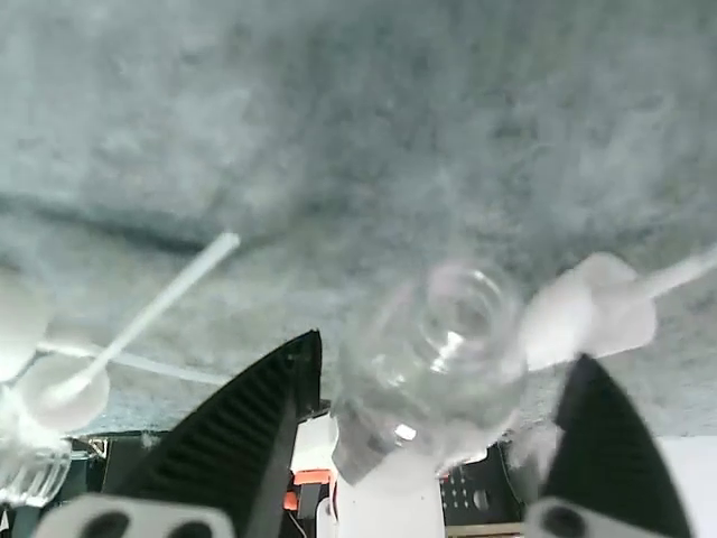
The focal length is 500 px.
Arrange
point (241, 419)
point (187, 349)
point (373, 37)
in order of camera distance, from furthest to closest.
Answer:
point (187, 349) → point (241, 419) → point (373, 37)

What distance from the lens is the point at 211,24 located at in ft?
0.236

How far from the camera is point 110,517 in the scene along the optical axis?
73 millimetres

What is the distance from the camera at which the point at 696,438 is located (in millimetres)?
332

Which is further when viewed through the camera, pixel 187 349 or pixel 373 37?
pixel 187 349

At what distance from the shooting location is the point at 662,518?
78mm

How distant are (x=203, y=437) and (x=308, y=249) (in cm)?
4.7

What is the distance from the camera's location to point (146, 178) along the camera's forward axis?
0.098 metres

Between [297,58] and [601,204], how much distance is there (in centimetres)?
7.1

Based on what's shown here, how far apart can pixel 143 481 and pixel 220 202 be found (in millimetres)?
53

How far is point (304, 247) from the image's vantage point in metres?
0.118

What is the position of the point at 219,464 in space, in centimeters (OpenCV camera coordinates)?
(-2.6, 3.4, 8.8)

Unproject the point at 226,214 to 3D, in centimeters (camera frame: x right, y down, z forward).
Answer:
(-3.0, -1.2, 10.7)

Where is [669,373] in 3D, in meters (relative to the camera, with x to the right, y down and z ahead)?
(0.124, 0.043, 0.210)

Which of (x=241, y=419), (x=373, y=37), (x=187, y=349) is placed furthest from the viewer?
(x=187, y=349)

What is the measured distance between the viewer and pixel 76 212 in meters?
0.104

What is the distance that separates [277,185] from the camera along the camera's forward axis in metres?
0.100

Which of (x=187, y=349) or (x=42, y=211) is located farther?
(x=187, y=349)

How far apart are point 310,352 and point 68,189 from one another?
0.061m

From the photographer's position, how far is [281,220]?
109 millimetres

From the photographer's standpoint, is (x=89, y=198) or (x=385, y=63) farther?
(x=89, y=198)

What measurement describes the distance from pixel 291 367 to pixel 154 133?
0.187 feet
